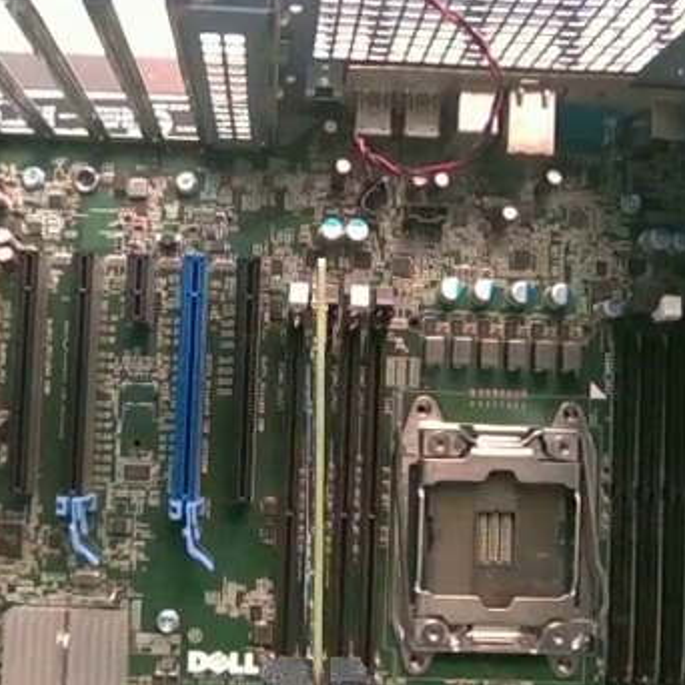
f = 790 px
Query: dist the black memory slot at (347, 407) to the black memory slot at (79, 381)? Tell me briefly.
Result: approx 10.0 centimetres
